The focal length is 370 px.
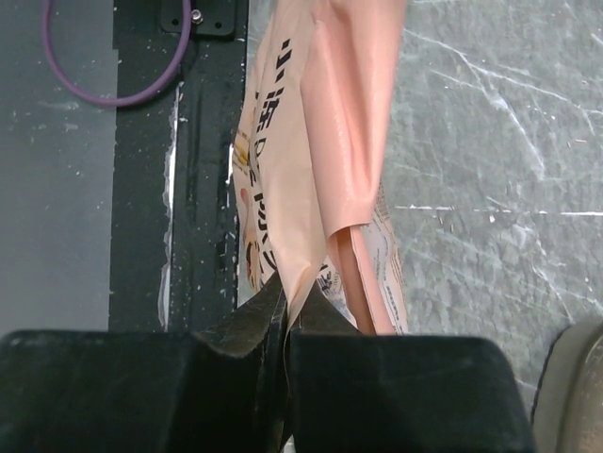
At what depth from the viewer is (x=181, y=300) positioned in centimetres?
34.8

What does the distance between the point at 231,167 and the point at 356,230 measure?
0.297m

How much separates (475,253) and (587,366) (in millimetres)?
130

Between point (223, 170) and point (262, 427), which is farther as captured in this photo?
point (223, 170)

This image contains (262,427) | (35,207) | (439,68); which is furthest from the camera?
(439,68)

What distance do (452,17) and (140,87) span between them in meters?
0.322

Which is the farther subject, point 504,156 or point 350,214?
point 504,156

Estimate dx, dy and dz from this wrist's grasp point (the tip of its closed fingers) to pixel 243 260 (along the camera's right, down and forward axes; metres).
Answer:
(-0.056, 0.015, 0.204)

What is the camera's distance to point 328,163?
8.0 centimetres

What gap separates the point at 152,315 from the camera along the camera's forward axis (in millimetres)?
344

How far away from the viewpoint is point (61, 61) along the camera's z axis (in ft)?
1.132

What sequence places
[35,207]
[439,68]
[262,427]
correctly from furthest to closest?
[439,68]
[35,207]
[262,427]

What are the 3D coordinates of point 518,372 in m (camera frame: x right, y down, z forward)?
(0.215, 0.151, 0.375)

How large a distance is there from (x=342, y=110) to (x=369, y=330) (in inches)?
1.82

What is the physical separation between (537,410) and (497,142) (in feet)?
0.901

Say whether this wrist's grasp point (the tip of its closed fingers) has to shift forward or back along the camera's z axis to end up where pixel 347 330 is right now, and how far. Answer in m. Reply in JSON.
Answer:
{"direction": "back", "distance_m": 0.068}

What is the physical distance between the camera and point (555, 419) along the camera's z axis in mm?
338

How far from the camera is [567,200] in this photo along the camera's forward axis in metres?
0.385

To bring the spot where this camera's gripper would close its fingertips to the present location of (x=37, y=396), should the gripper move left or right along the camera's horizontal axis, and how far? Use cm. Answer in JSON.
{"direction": "left", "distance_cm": 1.7}

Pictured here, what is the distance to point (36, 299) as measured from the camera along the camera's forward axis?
1.104 feet

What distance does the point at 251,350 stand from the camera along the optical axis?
64 millimetres

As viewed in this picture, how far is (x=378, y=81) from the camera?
7.6cm

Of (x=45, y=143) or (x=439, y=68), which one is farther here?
(x=439, y=68)

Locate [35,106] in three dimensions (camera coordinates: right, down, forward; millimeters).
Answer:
(-255, -110, 342)

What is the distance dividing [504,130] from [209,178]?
0.304 meters

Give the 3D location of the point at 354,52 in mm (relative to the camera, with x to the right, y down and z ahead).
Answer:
(10, -37, 79)

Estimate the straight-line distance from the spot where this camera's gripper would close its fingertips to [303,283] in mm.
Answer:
55
